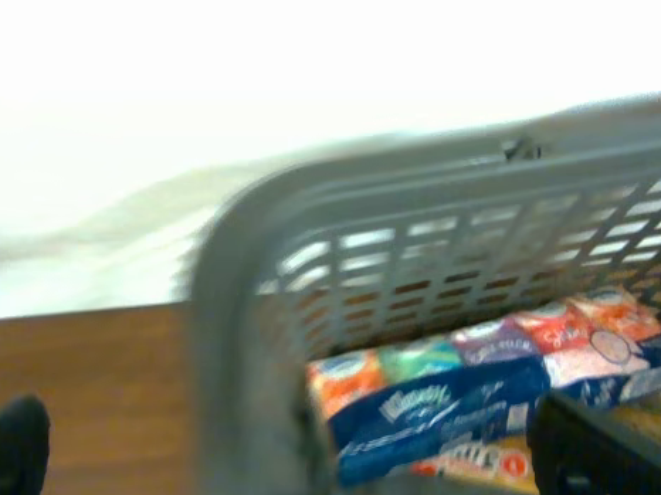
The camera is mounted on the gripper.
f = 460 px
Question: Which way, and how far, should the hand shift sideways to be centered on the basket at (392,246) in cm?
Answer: right 4.7

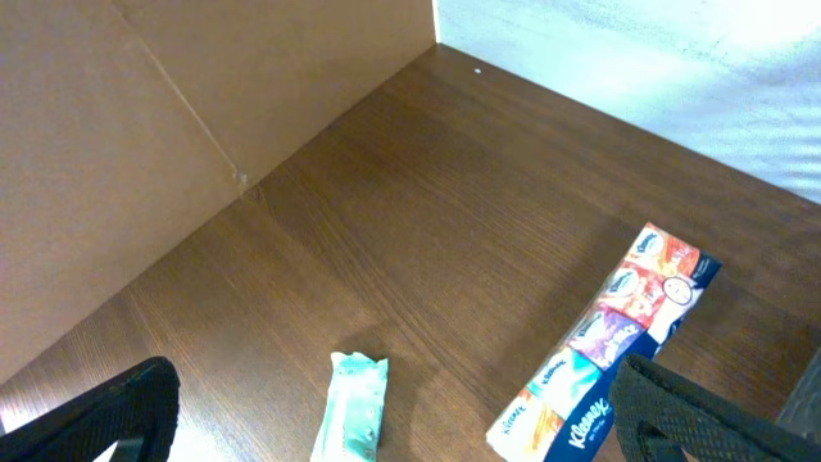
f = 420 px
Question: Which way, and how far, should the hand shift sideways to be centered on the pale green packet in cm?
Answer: left 5.4

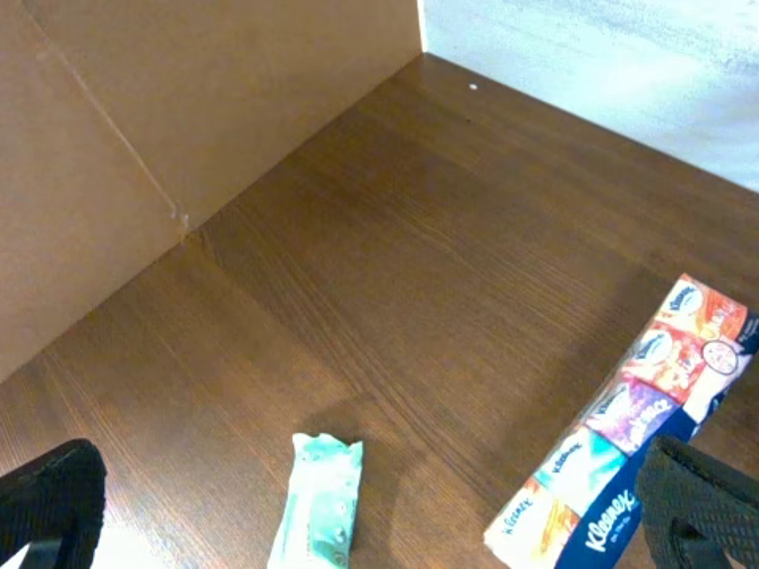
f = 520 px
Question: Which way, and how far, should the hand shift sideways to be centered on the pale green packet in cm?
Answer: left 5.4

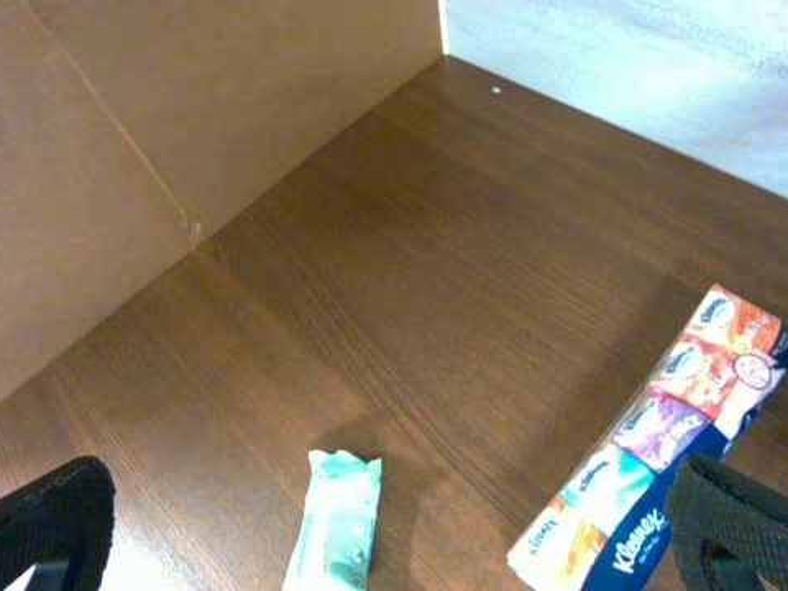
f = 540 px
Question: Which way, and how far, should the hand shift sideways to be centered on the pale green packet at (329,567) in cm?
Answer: left 5.6

